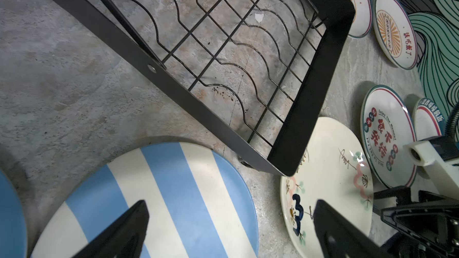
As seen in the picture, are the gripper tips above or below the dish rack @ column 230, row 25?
Below.
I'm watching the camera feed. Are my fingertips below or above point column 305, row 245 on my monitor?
Above.
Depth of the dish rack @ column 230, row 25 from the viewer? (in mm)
237 mm.
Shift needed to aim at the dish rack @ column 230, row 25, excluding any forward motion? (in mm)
Right 2 mm, up 76 mm.
